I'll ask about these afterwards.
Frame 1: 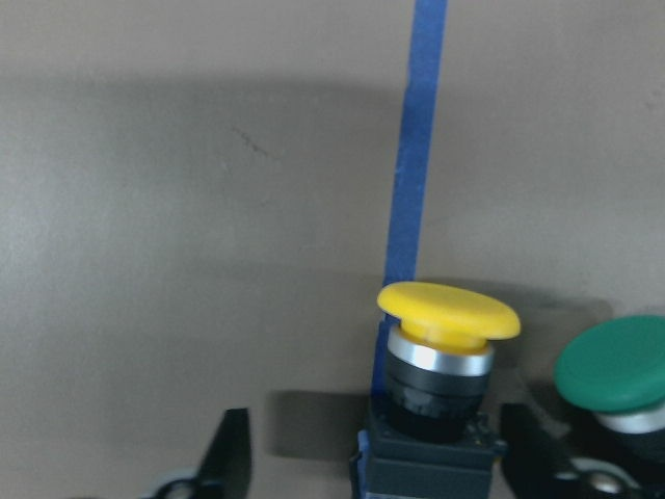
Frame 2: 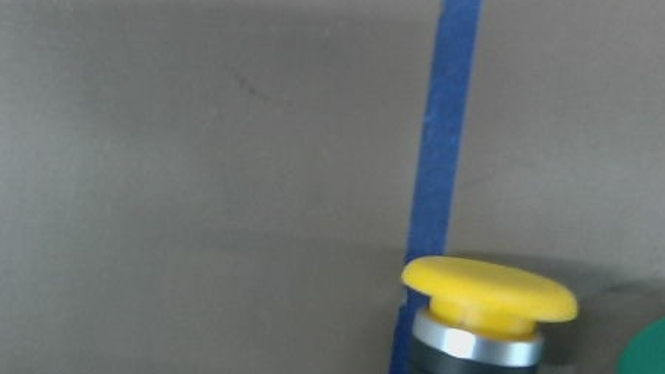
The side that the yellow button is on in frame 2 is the right.
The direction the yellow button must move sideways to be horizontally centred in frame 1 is left.
